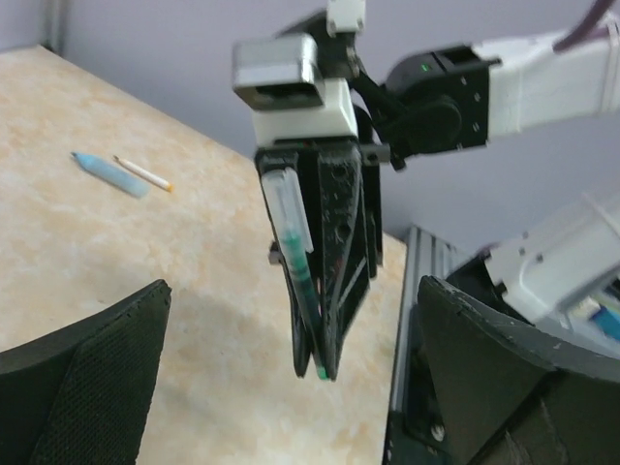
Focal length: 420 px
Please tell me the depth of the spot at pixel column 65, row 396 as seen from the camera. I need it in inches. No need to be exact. 3 inches
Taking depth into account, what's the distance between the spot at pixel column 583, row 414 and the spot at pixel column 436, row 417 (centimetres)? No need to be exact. 42 centimetres
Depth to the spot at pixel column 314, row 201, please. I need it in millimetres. 237 millimetres
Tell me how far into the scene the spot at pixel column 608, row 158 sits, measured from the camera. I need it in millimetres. 633 millimetres
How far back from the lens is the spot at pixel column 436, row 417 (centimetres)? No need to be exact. 44 centimetres
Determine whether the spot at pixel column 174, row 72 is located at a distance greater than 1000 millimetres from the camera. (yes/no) No
